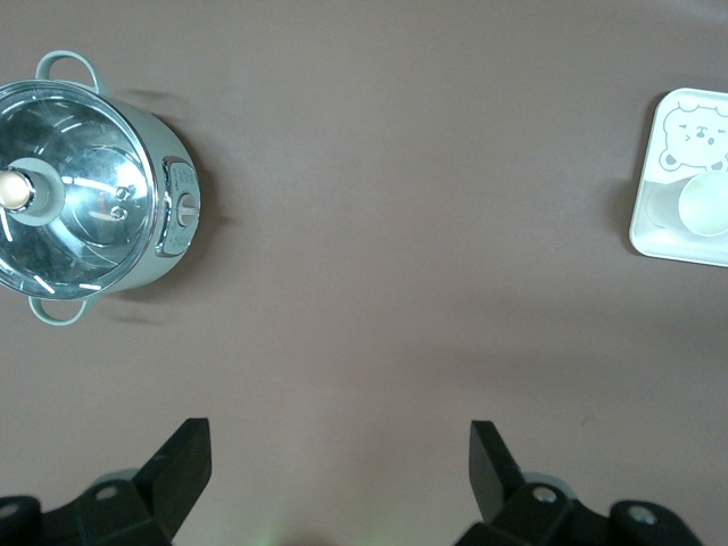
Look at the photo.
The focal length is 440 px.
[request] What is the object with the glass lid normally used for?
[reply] Cooking food
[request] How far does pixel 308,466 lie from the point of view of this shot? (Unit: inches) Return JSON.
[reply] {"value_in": 26.1}
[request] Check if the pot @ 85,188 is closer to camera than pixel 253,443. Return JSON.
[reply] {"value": true}
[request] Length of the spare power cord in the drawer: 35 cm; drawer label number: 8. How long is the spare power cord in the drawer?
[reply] The spare power cord is 35 cm long.
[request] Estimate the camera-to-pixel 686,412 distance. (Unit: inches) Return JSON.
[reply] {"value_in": 25.0}
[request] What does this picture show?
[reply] It shows a lidded electric pot and a white bear-patterned tray on a plain surface, with two dark gripper fingers at the bottom edge.
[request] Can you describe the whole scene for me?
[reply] A pale pot with a clear glass lid and a control knob on its side sits at the upper left of a plain greyish-beige surface. At the right edge is a white tray with a bear drawing on it and a small white cup-like item resting on top. Two black gripper fingers reach in from the bottom of the view.
